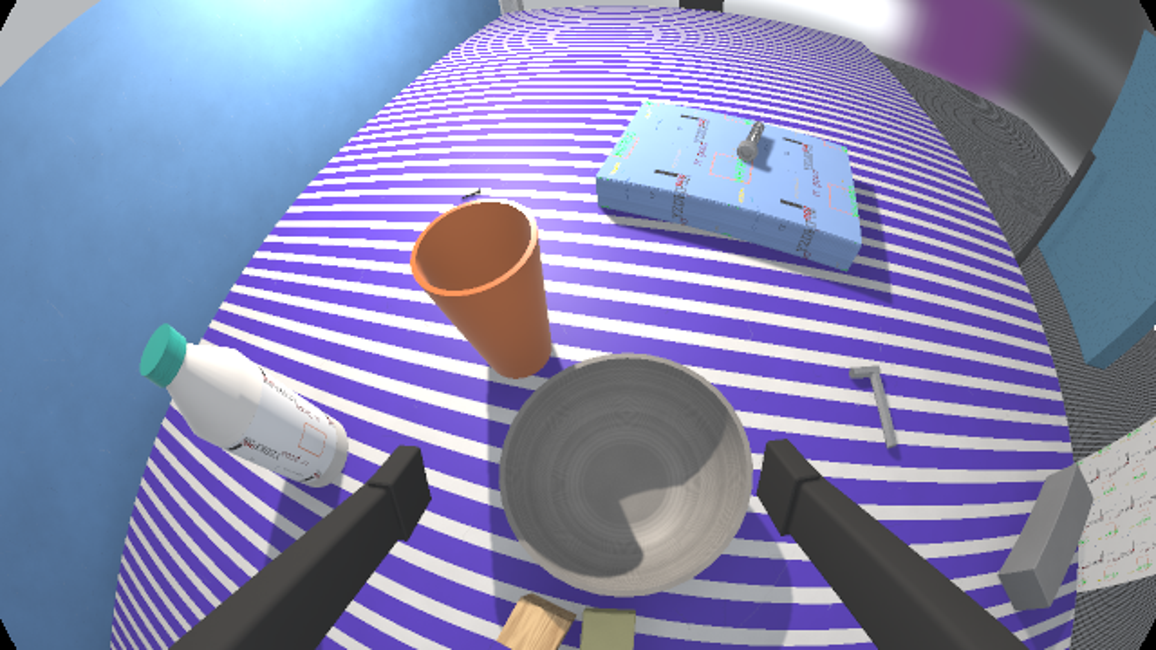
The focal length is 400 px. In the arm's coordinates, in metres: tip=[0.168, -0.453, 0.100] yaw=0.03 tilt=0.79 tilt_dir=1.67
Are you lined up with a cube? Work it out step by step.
Cube: at (535, 625)
Where the gripper would land if it went straight down: (608, 517)
Gap right in the image ≈ -0.036 m
Gap up in the image ≈ -0.060 m
Image right, in the arm's axes = (cos(yaw), sin(yaw)) = (cos(0.03), sin(0.03)) = (1.000, 0.030)
Image up, in the arm's axes = (-sin(yaw), cos(yaw)) = (-0.030, 1.000)
Move = gap right × image right + gap up × image up = -0.036 × (1.000, 0.030) + (-0.060) × (-0.030, 1.000) = (-0.034, -0.061) m
Goal = tip + move = (0.168, -0.453) + (-0.034, -0.061) = (0.134, -0.514) m
Distance to move = √((-0.034)² + (-0.061)²) = 0.070 m
Lined up (within 0.02 m)? 0.070 ≥ 0.02, so no
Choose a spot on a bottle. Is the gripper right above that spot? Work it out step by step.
Bottle: at (246, 408)
Where the gripper would land if it went straight down: (608, 517)
Gap right in the image ≈ -0.184 m
Gap up in the image ≈ 0.028 m
Image right, in the arm's axes = (cos(yaw), sin(yaw)) = (cos(0.03), sin(0.03)) = (1.000, 0.030)
Image up, in the arm's axes = (-sin(yaw), cos(yaw)) = (-0.030, 1.000)
Move = gap right × image right + gap up × image up = -0.184 × (1.000, 0.030) + 0.028 × (-0.030, 1.000) = (-0.185, 0.022) m
Goal = tip + move = (0.168, -0.453) + (-0.185, 0.022) = (-0.017, -0.431) m
Distance to move = √((-0.185)² + 0.022²) = 0.186 m
Lined up (within 0.02 m)? 0.186 ≥ 0.02, so no
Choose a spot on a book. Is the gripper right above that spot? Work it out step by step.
Book: at (732, 190)
Where the gripper would land if it went straight down: (608, 517)
Gap right in the image ≈ 0.113 m
Gap up in the image ≈ 0.235 m
Image right, in the arm's axes = (cos(yaw), sin(yaw)) = (cos(0.03), sin(0.03)) = (1.000, 0.030)
Image up, in the arm's axes = (-sin(yaw), cos(yaw)) = (-0.030, 1.000)
Move = gap right × image right + gap up × image up = 0.113 × (1.000, 0.030) + 0.235 × (-0.030, 1.000) = (0.106, 0.238) m
Goal = tip + move = (0.168, -0.453) + (0.106, 0.238) = (0.274, -0.215) m
Distance to move = √(0.106² + 0.238²) = 0.261 m
Lined up (within 0.02 m)? 0.261 ≥ 0.02, so no
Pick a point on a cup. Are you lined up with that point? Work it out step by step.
Cup: at (479, 259)
Where the gripper would land if it went straight down: (608, 517)
Gap right in the image ≈ -0.071 m
Gap up in the image ≈ 0.140 m
Image right, in the arm's axes = (cos(yaw), sin(yaw)) = (cos(0.03), sin(0.03)) = (1.000, 0.030)
Image up, in the arm's axes = (-sin(yaw), cos(yaw)) = (-0.030, 1.000)
Move = gap right × image right + gap up × image up = -0.071 × (1.000, 0.030) + 0.140 × (-0.030, 1.000) = (-0.075, 0.138) m
Goal = tip + move = (0.168, -0.453) + (-0.075, 0.138) = (0.093, -0.315) m
Distance to move = √((-0.075)² + 0.138²) = 0.157 m
Lined up (within 0.02 m)? 0.157 ≥ 0.02, so no
